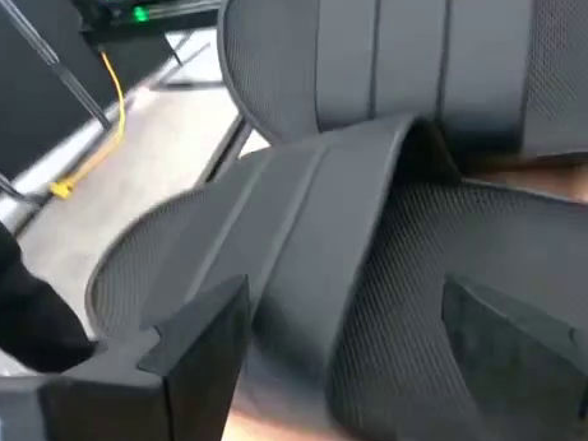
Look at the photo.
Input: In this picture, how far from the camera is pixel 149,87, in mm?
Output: Around 2155 mm
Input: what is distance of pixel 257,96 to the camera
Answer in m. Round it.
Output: Around 0.20 m
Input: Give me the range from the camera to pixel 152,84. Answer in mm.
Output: Around 2160 mm
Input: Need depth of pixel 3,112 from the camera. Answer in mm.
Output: Around 1762 mm
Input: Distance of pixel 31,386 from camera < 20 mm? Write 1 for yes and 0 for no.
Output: 0
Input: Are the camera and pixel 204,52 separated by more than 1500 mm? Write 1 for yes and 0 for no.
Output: 1
